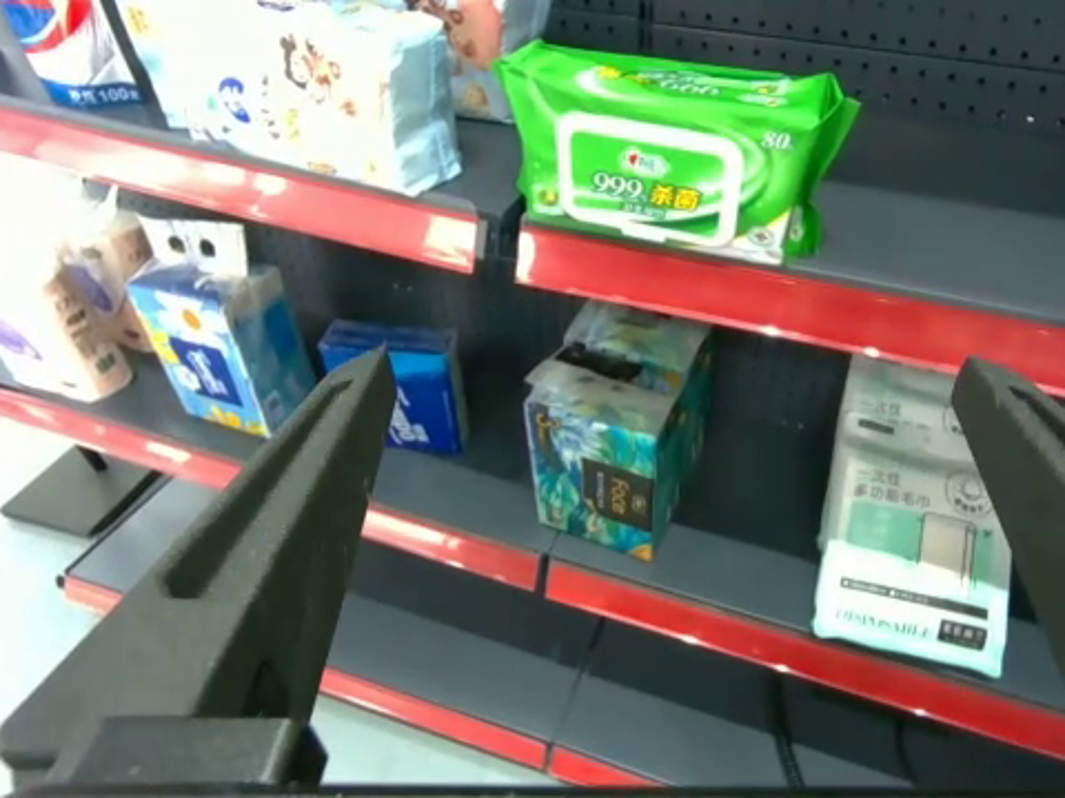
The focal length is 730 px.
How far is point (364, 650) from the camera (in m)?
1.002
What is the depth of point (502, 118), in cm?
59.8
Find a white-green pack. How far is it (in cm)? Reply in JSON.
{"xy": [915, 575], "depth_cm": 69.2}
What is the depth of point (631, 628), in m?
1.055
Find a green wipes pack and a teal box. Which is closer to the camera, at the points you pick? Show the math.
Green wipes pack: pixel (677, 151), depth ≈ 41.9 cm
Teal box: pixel (218, 320), depth ≈ 73.5 cm
Compare the depths: 41.9 < 73.5
Closer: green wipes pack
